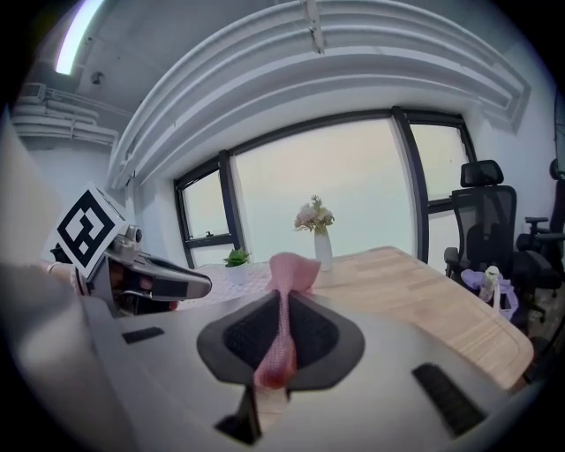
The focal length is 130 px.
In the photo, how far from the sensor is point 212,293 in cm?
52.1

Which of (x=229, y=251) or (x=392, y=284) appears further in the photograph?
(x=229, y=251)

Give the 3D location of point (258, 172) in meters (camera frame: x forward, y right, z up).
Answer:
(1.261, -0.252, 0.529)

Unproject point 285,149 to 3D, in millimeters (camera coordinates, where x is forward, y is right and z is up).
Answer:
(1146, 19, 712)

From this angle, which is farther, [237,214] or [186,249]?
[186,249]

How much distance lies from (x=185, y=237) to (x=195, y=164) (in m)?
0.997

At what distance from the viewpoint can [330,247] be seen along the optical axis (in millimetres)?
558

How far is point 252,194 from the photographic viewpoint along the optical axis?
1.313 m

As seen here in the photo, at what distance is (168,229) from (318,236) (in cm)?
187.9

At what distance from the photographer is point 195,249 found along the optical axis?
160.5 cm

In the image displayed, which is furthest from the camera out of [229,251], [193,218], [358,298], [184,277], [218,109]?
[193,218]

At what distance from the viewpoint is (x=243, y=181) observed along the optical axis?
52.16 inches

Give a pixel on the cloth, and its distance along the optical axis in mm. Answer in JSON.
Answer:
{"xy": [290, 274], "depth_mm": 109}

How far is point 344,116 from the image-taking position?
2.920ft

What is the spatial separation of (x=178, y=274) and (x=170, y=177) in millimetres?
2093

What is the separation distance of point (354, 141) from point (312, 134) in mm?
376

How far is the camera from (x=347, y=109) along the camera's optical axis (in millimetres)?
839

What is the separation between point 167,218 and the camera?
1.441 m
